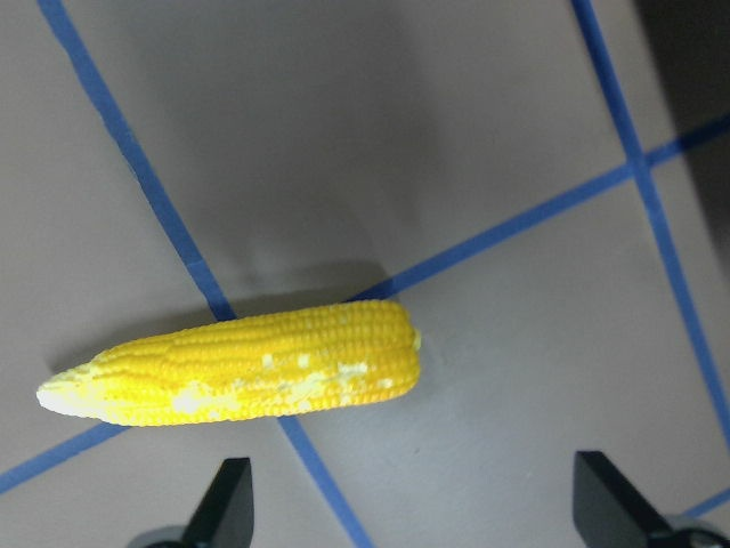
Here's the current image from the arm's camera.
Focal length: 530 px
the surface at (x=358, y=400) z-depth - 25.8 cm
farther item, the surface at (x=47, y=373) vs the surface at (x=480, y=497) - The surface at (x=480, y=497)
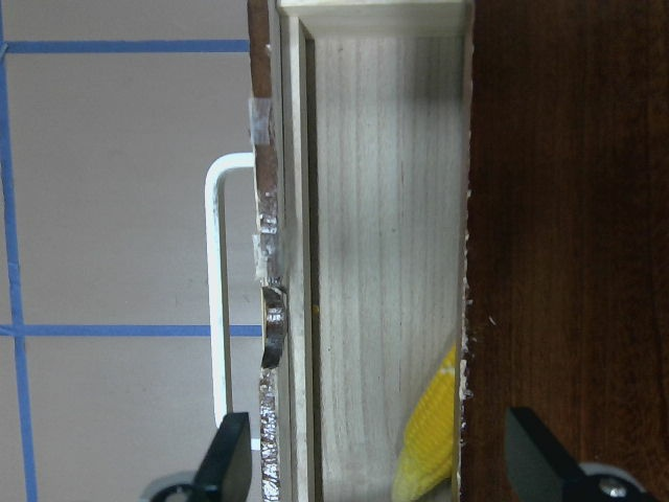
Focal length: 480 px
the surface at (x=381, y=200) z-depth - 28.8 cm
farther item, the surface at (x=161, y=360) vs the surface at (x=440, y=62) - The surface at (x=161, y=360)
